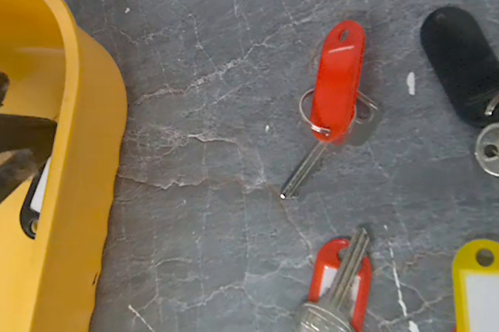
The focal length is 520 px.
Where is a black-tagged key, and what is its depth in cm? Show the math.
Location: (459, 53)
Endpoints: (436, 10), (496, 121)
Span in the image = √((496 − 436)² + (121 − 10)²) = 126 px
Real span ≈ 4.8 cm
Depth = focal length × real span ÷ span in the image = 520 × 4.8 ÷ 126 = 19.8 cm
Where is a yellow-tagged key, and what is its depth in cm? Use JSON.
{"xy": [484, 267], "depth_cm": 18.6}
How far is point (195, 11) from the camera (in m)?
0.259
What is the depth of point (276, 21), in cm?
24.2
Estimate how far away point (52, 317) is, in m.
0.201
